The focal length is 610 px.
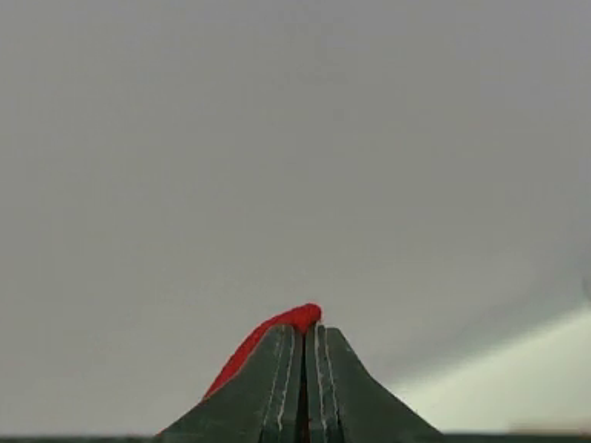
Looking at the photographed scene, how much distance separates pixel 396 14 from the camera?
1.418 feet

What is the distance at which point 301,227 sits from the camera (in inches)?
20.93

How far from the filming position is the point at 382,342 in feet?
2.138

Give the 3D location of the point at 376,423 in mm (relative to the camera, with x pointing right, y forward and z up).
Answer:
(11, 82, -28)

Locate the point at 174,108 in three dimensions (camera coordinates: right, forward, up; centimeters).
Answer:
(-8.6, 43.7, 8.1)

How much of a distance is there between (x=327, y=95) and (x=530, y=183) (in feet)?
0.757

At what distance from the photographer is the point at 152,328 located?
22.28 inches

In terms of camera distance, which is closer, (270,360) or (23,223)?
(270,360)

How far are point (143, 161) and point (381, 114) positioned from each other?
18.7cm

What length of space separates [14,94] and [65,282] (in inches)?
6.71

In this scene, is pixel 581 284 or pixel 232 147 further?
pixel 581 284

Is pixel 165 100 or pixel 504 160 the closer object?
pixel 165 100

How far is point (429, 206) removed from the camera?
1.814ft

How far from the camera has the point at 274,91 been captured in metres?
0.446

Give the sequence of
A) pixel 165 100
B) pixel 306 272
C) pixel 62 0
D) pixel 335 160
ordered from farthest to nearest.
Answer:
pixel 306 272 > pixel 335 160 > pixel 165 100 > pixel 62 0

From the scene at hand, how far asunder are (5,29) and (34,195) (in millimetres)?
125

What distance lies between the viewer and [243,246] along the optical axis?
52.9 cm

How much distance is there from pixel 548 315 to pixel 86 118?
475 millimetres

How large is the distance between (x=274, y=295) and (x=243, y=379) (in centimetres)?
47.7

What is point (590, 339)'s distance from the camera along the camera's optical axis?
574mm

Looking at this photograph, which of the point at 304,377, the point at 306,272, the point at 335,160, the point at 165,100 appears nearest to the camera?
the point at 304,377

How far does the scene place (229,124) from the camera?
0.455m

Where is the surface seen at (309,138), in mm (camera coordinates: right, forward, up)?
(11, 478, 64)
